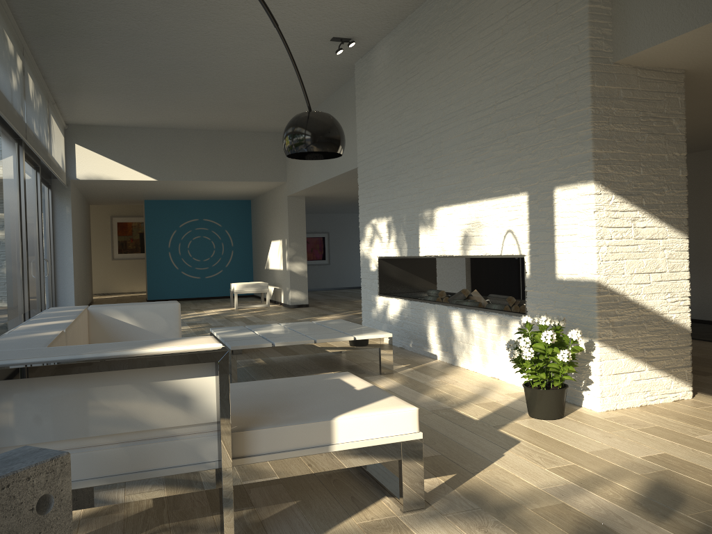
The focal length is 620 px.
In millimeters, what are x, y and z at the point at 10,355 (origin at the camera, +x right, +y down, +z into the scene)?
(-1036, 289, 1847)

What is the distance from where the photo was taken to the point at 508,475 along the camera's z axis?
252 cm

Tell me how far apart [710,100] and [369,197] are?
329cm

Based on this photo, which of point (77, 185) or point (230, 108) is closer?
point (230, 108)

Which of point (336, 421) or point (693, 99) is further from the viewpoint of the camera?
point (693, 99)

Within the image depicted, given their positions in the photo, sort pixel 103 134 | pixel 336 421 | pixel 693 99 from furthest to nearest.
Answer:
1. pixel 103 134
2. pixel 693 99
3. pixel 336 421

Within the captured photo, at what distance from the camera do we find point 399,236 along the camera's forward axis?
593 cm

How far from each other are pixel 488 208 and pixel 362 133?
106 inches

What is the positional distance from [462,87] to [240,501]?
3488mm

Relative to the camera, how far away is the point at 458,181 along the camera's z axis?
4807 mm

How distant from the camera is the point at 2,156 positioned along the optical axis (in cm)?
510

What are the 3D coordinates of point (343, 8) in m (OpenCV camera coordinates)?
(-0.11, -2.17, 5.35)

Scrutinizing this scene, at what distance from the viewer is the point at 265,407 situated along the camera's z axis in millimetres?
2273

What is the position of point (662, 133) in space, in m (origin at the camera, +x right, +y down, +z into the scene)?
(1.79, -0.73, 3.60)

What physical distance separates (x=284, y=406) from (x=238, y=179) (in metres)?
8.55

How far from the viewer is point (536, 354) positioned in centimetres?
351

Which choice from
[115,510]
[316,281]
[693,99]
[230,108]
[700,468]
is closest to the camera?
[115,510]

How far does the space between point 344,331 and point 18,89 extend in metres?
3.67

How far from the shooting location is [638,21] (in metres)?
3.28

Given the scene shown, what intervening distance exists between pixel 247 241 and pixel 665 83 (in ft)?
36.7

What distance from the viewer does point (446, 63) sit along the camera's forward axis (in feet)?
16.2

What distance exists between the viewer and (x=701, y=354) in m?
5.12

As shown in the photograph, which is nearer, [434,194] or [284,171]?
[434,194]
